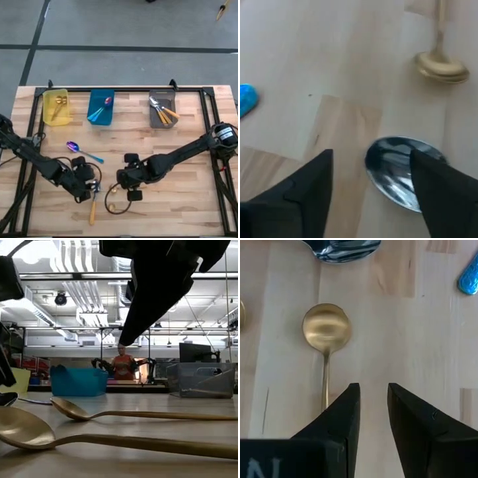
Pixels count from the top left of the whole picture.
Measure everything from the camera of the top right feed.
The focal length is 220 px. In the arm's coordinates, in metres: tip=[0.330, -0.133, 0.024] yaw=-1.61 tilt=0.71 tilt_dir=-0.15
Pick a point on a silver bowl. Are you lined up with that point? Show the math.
Silver bowl: at (396, 170)
Spot straight below the gripper: (368, 162)
Error right in the picture ≈ 0.016 m
Error up in the picture ≈ -0.004 m
Picture right, in the arm's axes = (cos(yaw), sin(yaw)) = (cos(-1.61), sin(-1.61)) = (-0.039, -0.999)
Picture up, in the arm's axes = (-sin(yaw), cos(yaw)) = (0.999, -0.039)
Move = error right × picture right + error up × picture up = 0.016 × (-0.039, -0.999) + (-0.004) × (0.999, -0.039) = (-0.005, -0.016) m
New position = tip + move = (0.330, -0.133) + (-0.005, -0.016) = (0.325, -0.149) m
Length of the move = √((-0.005)² + (-0.016)²) = 0.017 m
Lined up (within 0.02 m)? 0.017 < 0.02, so yes
